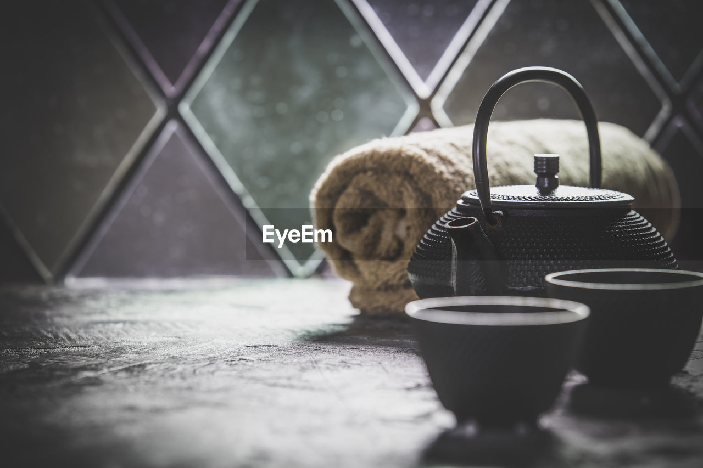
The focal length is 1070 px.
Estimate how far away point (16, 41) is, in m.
0.955
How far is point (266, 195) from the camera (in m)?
0.952
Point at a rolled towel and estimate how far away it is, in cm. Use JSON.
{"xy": [443, 183], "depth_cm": 68.6}
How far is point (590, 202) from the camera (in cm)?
58.1
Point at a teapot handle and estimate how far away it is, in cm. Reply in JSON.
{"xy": [494, 100], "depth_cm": 59.3}
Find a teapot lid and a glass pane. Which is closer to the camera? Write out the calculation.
Teapot lid: at (549, 191), depth ≈ 60.1 cm
Glass pane: at (175, 222), depth ≈ 97.5 cm
Depths: 60.1 < 97.5
Closer: teapot lid
